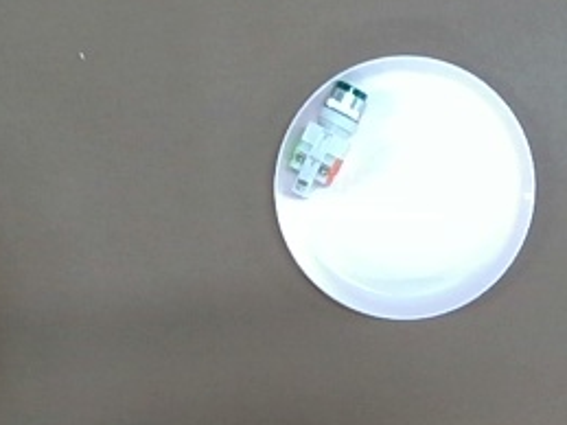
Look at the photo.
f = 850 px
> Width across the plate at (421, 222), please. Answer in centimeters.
18.5
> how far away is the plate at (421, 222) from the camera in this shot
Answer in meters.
0.617
